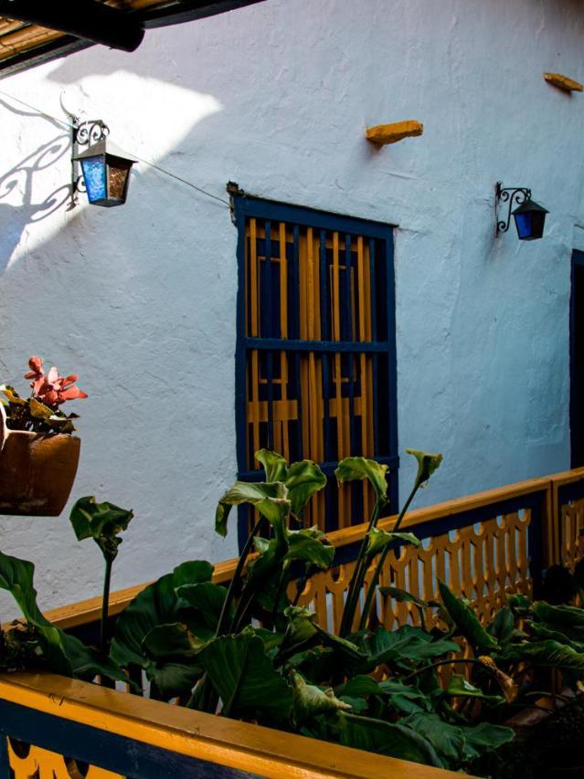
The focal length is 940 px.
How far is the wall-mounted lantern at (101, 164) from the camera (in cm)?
389.6
